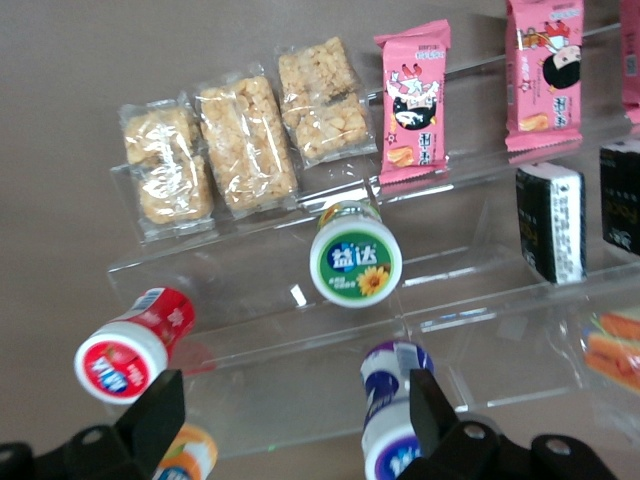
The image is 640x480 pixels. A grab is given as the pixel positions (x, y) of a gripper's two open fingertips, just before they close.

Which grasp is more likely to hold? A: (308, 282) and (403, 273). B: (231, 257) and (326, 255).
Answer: A

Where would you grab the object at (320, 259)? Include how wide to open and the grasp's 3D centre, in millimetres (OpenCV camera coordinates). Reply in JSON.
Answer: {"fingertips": [[297, 257], [410, 245]], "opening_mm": 75, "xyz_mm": [19, 8, 257]}

